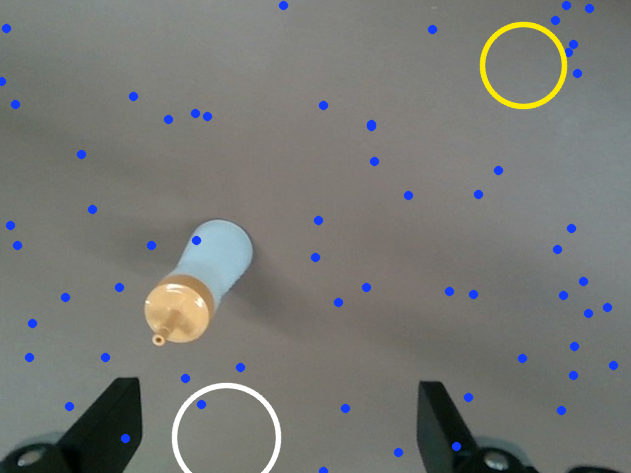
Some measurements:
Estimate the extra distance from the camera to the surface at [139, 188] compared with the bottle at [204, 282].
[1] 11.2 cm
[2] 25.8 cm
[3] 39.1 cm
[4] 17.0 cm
[1]
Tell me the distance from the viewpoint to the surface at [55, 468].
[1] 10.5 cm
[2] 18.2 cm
[1]
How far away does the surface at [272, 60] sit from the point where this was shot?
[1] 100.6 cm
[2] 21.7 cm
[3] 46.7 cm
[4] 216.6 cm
[3]
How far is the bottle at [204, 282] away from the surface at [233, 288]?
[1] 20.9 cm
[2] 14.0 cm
[2]
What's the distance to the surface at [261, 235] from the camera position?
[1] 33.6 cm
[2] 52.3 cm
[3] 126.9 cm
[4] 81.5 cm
[2]
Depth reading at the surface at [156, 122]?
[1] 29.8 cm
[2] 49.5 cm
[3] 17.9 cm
[2]
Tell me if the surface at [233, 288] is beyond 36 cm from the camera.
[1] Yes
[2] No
[1]
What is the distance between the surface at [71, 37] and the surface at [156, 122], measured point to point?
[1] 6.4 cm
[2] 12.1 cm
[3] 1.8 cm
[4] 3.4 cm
[2]
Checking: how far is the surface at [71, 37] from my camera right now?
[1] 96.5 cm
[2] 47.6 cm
[2]
